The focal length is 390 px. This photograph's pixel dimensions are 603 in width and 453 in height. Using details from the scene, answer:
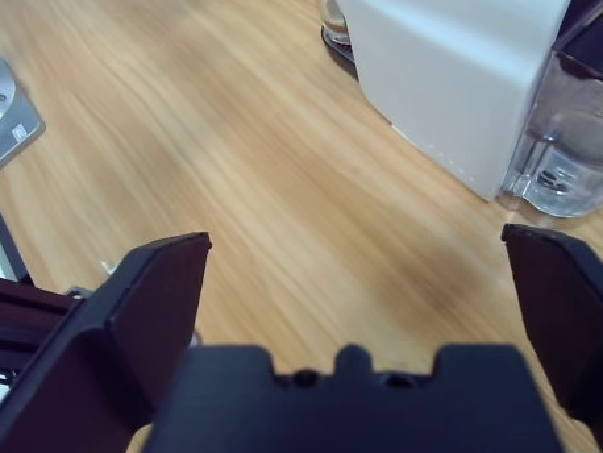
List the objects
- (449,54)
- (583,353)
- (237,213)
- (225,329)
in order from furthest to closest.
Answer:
(237,213)
(225,329)
(449,54)
(583,353)

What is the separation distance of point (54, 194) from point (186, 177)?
0.540 ft

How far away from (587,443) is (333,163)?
0.308 metres

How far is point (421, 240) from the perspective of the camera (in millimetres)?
333

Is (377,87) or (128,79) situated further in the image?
(128,79)

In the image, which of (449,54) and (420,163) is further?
(420,163)

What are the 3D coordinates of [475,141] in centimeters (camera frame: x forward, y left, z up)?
(27.8, -12.8, 6.3)

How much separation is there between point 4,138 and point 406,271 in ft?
1.703

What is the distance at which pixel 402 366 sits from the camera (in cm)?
29.8

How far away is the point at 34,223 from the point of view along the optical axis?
47.5 cm

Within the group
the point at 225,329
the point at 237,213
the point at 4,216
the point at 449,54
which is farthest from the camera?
the point at 4,216

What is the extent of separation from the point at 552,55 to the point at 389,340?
0.223 m

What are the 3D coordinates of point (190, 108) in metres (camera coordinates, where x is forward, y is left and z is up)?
(0.477, 0.125, 0.133)

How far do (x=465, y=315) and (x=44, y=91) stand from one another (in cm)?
58.9

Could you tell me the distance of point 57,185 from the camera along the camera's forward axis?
1.604 feet

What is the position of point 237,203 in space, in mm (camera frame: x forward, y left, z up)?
(406, 63, 23)

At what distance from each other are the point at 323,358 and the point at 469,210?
181 millimetres

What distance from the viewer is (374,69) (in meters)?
0.342

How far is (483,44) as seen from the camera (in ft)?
0.698

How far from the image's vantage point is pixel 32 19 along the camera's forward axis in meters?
0.644

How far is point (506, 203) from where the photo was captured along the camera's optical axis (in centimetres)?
31.8

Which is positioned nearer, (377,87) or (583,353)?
(583,353)

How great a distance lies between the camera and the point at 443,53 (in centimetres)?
24.6
